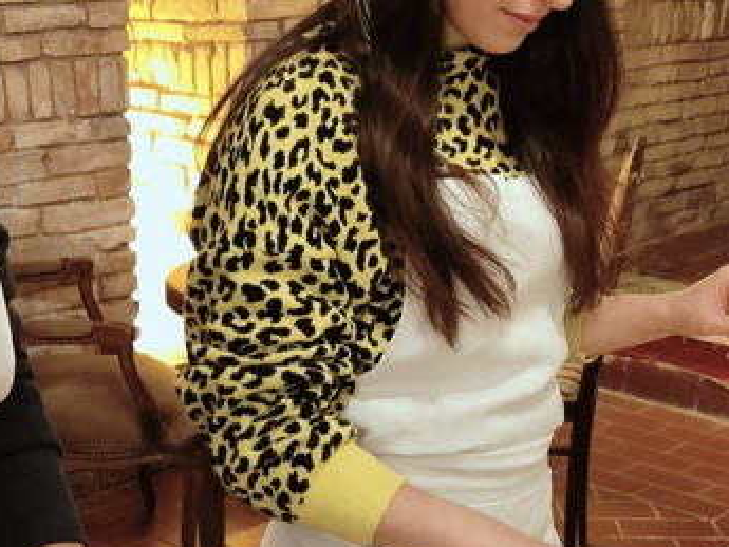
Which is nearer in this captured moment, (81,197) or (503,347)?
(503,347)

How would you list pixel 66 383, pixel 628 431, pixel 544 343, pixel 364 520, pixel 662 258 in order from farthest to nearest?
1. pixel 662 258
2. pixel 628 431
3. pixel 66 383
4. pixel 544 343
5. pixel 364 520

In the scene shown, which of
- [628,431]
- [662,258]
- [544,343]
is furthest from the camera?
[662,258]

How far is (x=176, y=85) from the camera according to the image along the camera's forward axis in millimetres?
4922

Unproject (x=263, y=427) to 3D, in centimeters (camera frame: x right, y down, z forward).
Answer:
(-11, 17, 142)

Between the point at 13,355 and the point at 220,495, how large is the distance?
8.34 ft

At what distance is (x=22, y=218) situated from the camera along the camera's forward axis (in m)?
3.85

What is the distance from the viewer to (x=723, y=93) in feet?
24.2

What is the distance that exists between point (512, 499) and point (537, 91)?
0.54 meters

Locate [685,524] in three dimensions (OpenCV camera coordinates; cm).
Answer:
(101, 79, 403)

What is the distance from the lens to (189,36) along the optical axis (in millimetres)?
4780

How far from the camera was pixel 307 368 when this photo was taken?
4.66 ft

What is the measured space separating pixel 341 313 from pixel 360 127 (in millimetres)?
214

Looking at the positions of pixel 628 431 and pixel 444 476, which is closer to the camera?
pixel 444 476

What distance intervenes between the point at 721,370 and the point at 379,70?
3.79 meters

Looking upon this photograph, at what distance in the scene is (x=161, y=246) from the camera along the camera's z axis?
5248 millimetres

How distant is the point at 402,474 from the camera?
159 cm

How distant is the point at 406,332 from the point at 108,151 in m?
2.68

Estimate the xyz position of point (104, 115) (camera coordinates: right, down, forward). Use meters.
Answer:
(-0.81, -0.49, 3.99)

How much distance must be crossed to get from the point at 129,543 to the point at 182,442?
472mm

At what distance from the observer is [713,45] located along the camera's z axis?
7.19m

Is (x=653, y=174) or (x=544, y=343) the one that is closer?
(x=544, y=343)

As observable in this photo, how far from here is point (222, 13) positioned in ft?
15.3
